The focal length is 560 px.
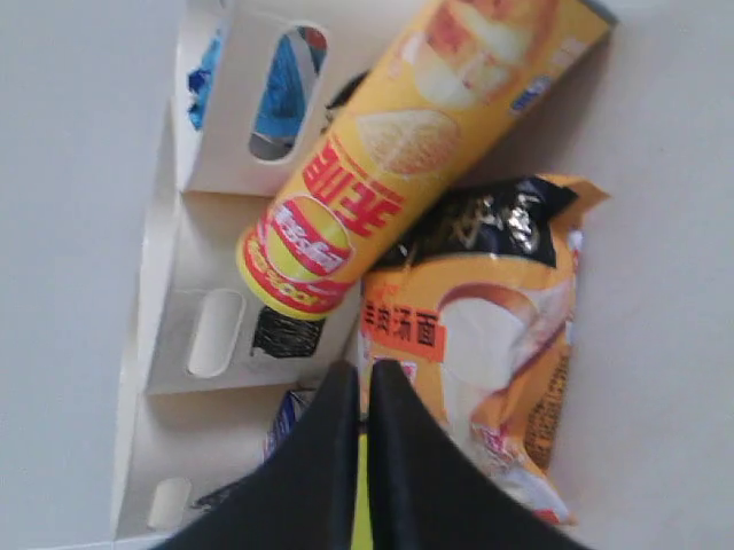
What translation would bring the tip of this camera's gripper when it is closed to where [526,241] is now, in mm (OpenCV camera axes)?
(63, -36, 98)

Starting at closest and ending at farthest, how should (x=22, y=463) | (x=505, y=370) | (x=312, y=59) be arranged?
(x=505, y=370) → (x=312, y=59) → (x=22, y=463)

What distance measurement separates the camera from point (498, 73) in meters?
0.22

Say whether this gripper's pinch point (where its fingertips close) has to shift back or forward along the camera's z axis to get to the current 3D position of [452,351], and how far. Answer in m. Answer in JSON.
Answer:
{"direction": "forward", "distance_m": 0.115}

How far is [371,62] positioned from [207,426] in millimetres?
321

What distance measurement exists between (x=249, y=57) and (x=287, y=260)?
10.0 cm

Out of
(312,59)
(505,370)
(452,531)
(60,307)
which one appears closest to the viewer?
(452,531)

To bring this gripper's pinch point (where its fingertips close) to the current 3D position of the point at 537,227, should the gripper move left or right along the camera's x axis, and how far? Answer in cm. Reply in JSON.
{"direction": "right", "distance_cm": 6.7}

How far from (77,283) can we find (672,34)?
604 mm

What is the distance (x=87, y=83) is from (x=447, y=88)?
1.262 ft

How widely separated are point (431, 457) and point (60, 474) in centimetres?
92.7

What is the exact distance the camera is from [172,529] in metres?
0.51

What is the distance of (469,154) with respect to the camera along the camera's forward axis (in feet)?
0.82

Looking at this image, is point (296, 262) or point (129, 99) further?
point (129, 99)

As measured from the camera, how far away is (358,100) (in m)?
0.26

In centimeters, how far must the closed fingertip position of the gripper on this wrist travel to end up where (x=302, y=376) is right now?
33.2

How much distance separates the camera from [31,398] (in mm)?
712

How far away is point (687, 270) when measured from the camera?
0.19 metres

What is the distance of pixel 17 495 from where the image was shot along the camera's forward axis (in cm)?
83.3

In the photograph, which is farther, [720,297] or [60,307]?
[60,307]

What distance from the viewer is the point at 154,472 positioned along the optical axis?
441 mm

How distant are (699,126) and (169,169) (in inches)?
18.77

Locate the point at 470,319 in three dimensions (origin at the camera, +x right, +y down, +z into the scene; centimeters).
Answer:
(4.3, 2.7, 22.9)

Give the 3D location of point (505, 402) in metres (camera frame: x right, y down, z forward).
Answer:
(0.053, 0.057, 0.215)

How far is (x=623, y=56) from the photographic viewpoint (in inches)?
9.06

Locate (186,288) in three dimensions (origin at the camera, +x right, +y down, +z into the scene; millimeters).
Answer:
(-109, 22, 347)

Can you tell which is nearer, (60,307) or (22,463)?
(60,307)
